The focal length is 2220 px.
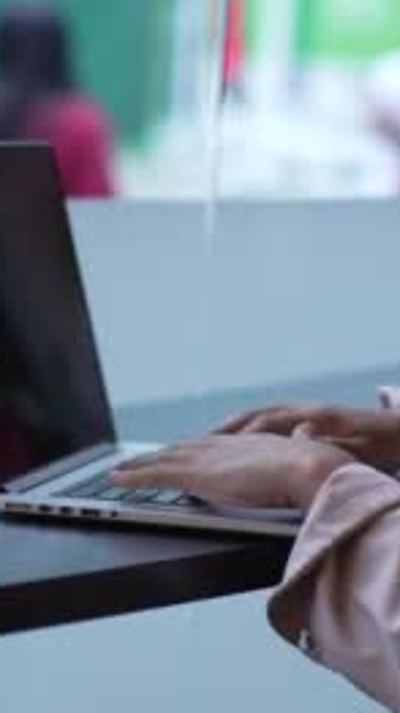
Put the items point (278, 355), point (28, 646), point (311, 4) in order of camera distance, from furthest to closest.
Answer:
1. point (311, 4)
2. point (278, 355)
3. point (28, 646)

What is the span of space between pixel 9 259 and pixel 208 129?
1.13 m

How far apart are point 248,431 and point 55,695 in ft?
1.81

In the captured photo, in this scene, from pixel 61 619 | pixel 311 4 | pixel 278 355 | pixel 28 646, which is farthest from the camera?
pixel 311 4

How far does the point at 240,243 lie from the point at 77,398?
34.0 inches

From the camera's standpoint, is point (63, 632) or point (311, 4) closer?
point (63, 632)

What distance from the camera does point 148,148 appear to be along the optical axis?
1353cm

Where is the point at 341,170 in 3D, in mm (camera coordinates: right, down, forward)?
(802, -1056, 12547)

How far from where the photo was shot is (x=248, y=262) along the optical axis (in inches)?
102

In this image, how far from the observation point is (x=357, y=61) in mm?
13864

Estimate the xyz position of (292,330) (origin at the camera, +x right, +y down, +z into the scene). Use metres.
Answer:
(0.11, -0.03, 2.66)

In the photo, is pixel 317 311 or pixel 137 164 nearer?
pixel 317 311

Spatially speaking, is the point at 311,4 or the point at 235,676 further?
the point at 311,4

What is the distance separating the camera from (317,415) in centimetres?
172

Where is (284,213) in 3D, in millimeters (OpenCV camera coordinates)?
(101, -172, 2661)

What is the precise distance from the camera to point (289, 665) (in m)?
2.49

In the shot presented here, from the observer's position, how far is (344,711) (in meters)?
2.51

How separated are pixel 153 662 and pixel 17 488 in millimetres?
778

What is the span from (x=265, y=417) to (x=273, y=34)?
11589 millimetres

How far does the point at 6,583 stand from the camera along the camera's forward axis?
50.9 inches

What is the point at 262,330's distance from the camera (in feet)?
8.53

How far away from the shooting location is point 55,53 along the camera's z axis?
23.3ft

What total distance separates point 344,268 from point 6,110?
11.2ft
